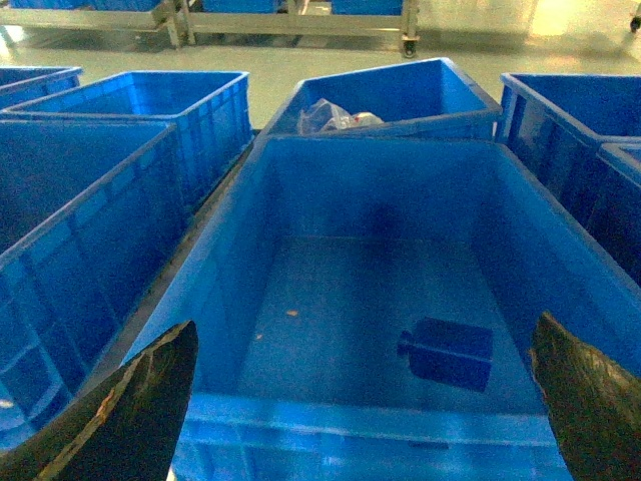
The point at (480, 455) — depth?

approximately 7.5 inches

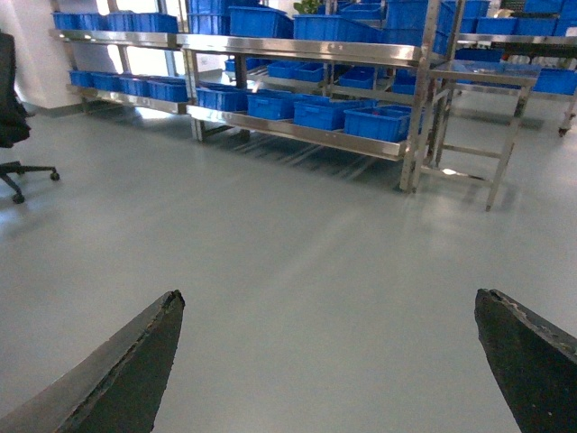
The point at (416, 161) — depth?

approximately 92.2 inches

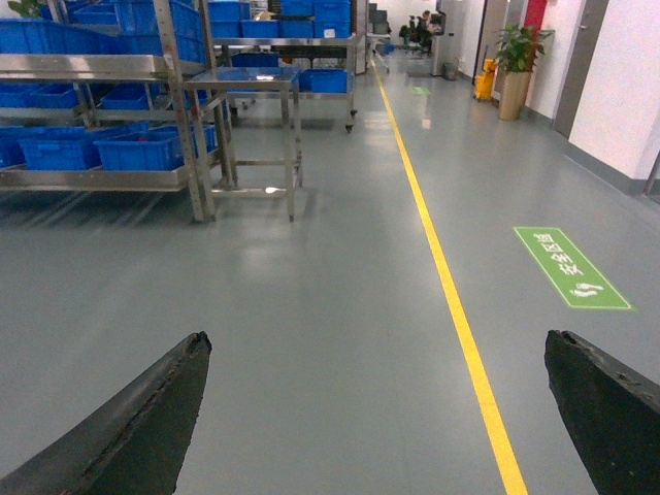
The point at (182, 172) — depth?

approximately 87.0 inches

